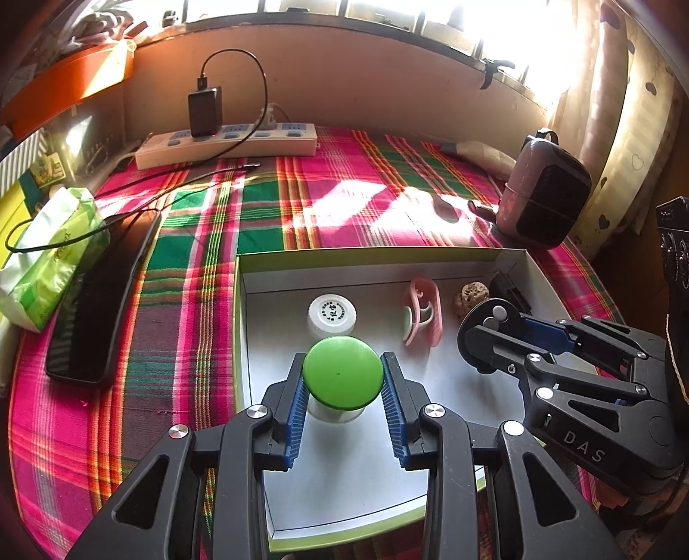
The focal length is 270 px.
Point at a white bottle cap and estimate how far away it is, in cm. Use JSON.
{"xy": [331, 312], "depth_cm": 14.7}
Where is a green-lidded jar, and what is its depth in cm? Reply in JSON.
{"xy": [343, 370], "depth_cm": 10.3}
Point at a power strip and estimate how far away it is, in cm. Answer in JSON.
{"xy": [293, 138], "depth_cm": 28.8}
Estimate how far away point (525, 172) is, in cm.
21.5
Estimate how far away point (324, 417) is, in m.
0.109
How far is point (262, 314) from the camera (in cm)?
15.9
